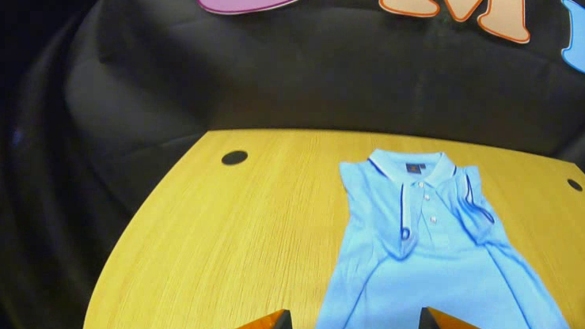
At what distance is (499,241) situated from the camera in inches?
9.14

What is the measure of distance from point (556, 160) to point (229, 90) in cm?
89.5

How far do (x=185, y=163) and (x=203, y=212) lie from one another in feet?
0.641

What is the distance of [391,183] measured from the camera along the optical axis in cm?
38.0

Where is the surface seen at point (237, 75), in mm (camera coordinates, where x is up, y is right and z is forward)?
(214, -124, 499)

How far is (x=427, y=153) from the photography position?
0.451 metres

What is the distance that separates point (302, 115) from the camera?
559mm

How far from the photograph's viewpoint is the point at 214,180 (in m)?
0.452

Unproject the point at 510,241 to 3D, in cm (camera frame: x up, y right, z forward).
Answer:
(-11.3, 30.7, 24.5)

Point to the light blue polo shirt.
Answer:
(423, 270)

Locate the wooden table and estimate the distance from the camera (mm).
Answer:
[209, 239], 327 mm

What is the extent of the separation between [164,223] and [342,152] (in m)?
0.359

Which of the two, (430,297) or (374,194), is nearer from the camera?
(430,297)

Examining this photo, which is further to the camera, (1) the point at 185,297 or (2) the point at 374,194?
(2) the point at 374,194

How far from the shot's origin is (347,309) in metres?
0.206

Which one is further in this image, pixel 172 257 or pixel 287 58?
pixel 287 58

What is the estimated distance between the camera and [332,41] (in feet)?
1.389

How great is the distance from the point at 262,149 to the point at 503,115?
1.793ft

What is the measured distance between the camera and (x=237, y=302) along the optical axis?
0.778ft
